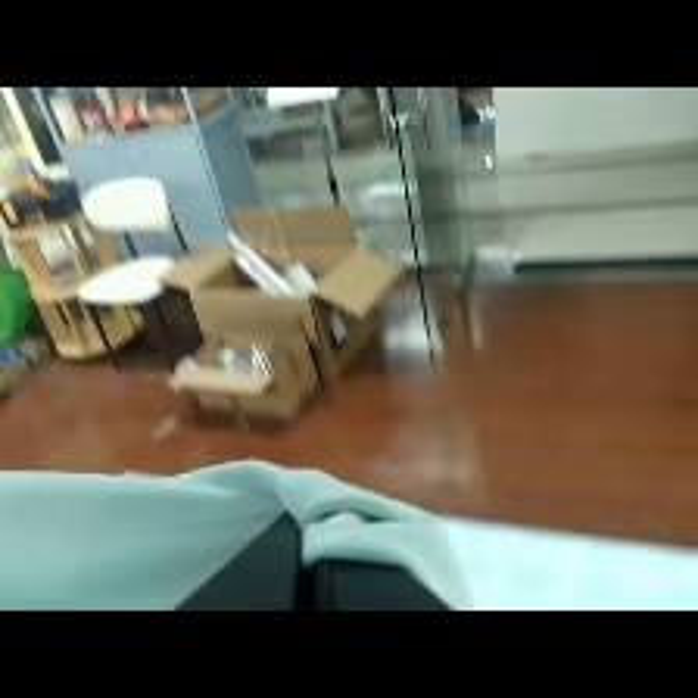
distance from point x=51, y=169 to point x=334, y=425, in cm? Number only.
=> 199.3
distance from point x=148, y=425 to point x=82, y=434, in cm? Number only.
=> 27.6
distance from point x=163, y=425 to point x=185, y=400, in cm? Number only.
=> 16.5
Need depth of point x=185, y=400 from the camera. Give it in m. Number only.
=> 2.834
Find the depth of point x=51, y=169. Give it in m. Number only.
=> 3.411
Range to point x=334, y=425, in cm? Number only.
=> 246.8
